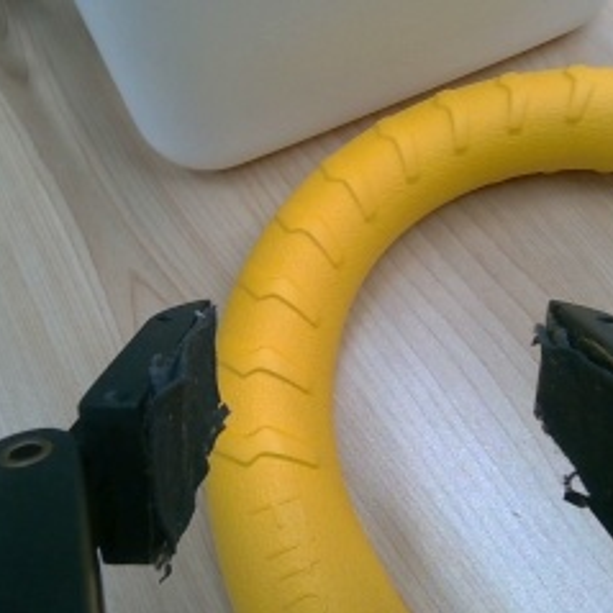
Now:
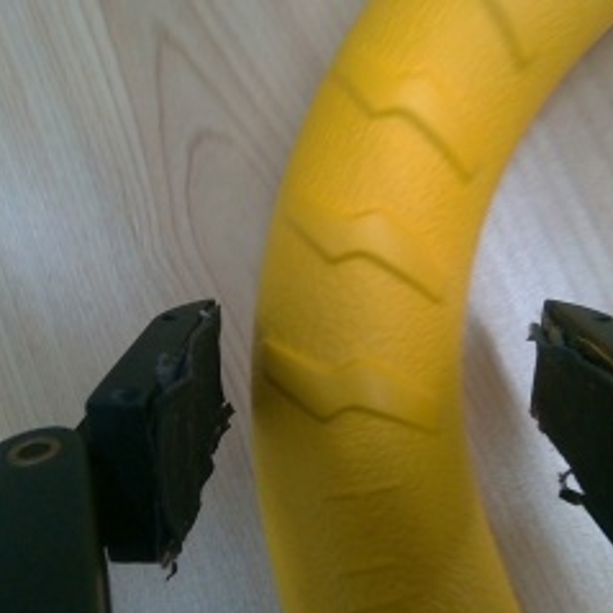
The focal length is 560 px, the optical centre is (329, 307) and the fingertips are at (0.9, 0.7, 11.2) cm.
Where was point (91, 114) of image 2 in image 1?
[88, 329]
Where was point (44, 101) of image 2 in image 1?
[57, 325]
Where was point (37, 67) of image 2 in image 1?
[52, 305]
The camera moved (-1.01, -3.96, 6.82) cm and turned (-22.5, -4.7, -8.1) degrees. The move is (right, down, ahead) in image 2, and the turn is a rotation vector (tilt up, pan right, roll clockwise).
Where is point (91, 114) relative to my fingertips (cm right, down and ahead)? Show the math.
Same point in image 1: (88, 329)
Lens distortion: small
Without the rotation = (88, 329) rotated by (22.5, 4.7, 8.1) degrees = (141, 70)
Disparity in x = 141 − 91 = 50 px
Pixels from centre = 141 − 329 = -188 px
Depth = (focal length × move right − pixels from centre × move ahead) / disparity = (560 × (-1.01) − (-188) × 6.82) / 50 = (-565.6 − (-1282.16)) / 50 = 716.56 / 50 = 14.3 cm
Right of the camera = (x − centre x) × depth / focal length = (91 − 329) × 14.3 / 560 = -6.1 cm
Down from the camera = (y − centre y) × depth / focal length = (114 − 307) × 14.3 / 560 = -4.9 cm
From the fingertips = (right, down, depth) − fingertips = (-6.1, -4.9, 14.3) − (0.9, 0.7, 11.2) = (-7.0, -5.6, 3.1) cm
Would closing now pinch that exact spot? no
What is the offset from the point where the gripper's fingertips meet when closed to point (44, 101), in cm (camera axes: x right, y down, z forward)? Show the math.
Same point in image 1: (57, 325)
Lens distortion: small
Without the rotation = (57, 325) rotated by (22.5, 4.7, 8.1) degrees = (109, 62)
Disparity in x = 109 − 44 = 65 px
Pixels from centre = 109 − 329 = -220 px
Depth = (focal length × move right − pixels from centre × move ahead) / disparity = (560 × (-1.01) − (-220) × 6.82) / 65 = (-565.6 − (-1500.4)) / 65 = 934.8 / 65 = 14.4 cm
Right of the camera = (x − centre x) × depth / focal length = (44 − 329) × 14.4 / 560 = -7.3 cm
Down from the camera = (y − centre y) × depth / focal length = (101 − 307) × 14.4 / 560 = -5.3 cm
From the fingertips = (right, down, depth) − fingertips = (-7.3, -5.3, 14.4) − (0.9, 0.7, 11.2) = (-8.2, -6.0, 3.2) cm
Would closing now pinch that exact spot? no
